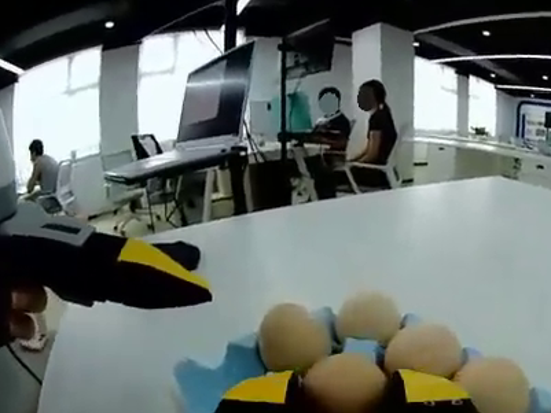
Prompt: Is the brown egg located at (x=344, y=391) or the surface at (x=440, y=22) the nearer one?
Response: I'd say the brown egg located at (x=344, y=391).

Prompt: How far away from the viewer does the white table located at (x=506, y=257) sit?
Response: 0.3 m from the camera.

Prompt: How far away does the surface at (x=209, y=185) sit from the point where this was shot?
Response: Estimated at 1.9 m.

